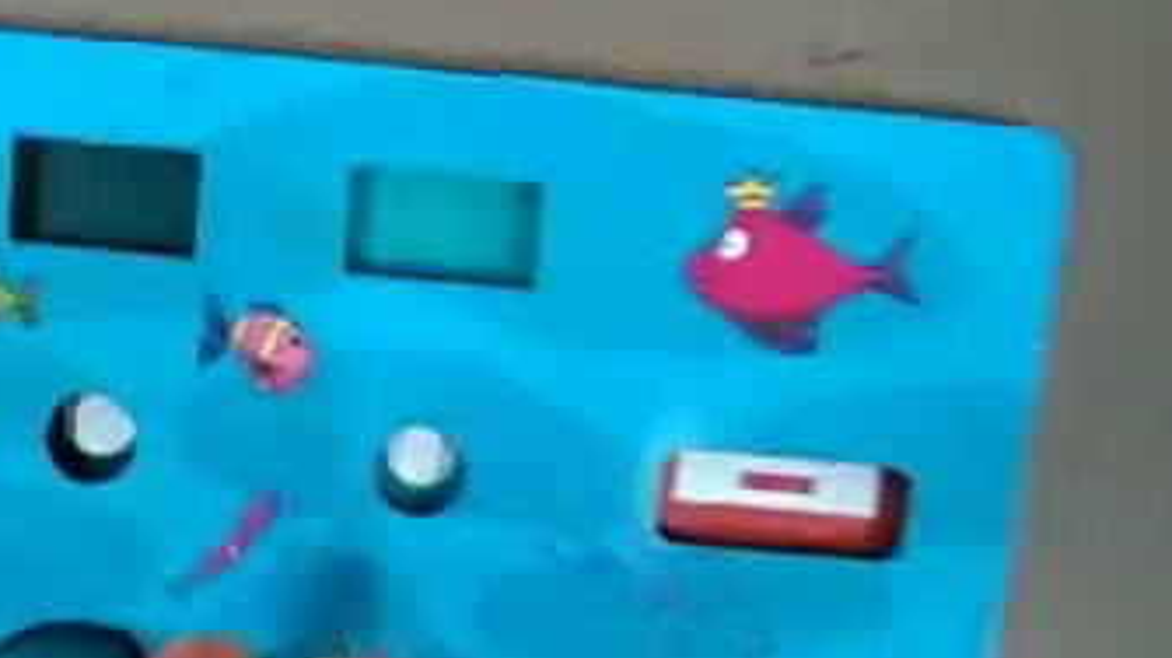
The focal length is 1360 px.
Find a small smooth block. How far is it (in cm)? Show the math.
Pixel: (743, 502)
Endpoints: (658, 494), (905, 514)
Size in the image = sqrt((905 - 658)**2 + (514 - 494)**2) = 248 px
Actual size ~ 3.4 cm
Distance = focal length * actual size / size in the image = 1360 * 3.4 / 248 = 18.6 cm
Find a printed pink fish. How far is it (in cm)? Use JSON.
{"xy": [764, 274], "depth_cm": 18.1}
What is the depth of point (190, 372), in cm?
18.5
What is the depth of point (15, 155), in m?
0.181
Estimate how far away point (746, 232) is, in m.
0.180
